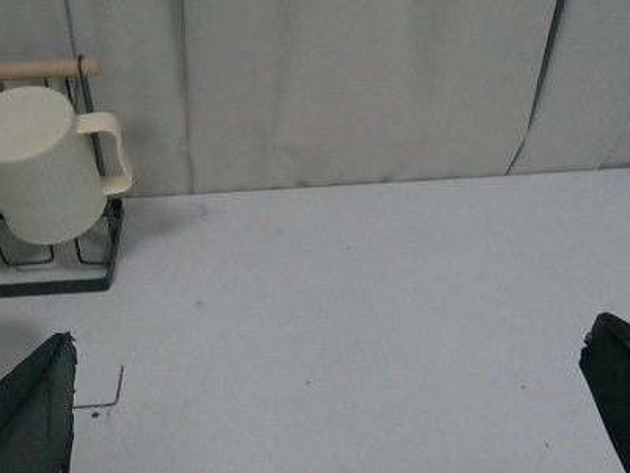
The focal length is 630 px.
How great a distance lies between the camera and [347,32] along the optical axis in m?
0.548

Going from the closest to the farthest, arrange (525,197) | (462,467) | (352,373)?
(462,467), (352,373), (525,197)

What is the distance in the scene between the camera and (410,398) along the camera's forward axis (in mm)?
436

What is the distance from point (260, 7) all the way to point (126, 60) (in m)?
0.126

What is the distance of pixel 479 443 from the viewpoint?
40.8 centimetres

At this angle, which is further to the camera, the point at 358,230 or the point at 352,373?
the point at 358,230

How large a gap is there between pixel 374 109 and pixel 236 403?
0.319m

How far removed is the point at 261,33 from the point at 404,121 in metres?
0.173

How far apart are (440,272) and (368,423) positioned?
0.587 ft

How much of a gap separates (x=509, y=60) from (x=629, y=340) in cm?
54.1

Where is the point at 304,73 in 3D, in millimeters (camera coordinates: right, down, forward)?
(-11, -150, 568)

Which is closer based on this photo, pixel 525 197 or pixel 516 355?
pixel 516 355

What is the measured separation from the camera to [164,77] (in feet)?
1.788

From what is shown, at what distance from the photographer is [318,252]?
572 mm

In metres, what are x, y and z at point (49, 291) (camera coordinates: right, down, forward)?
(-0.222, 0.046, 0.507)

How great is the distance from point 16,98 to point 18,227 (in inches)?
3.92

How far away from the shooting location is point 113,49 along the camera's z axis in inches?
20.36

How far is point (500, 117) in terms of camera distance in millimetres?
634

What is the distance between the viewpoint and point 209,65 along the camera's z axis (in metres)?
0.542

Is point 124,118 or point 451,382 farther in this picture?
point 124,118

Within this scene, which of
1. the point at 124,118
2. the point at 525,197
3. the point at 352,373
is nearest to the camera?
the point at 352,373

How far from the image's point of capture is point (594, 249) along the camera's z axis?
590 millimetres

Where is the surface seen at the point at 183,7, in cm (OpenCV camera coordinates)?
(-11.1, -19.4, 51.0)
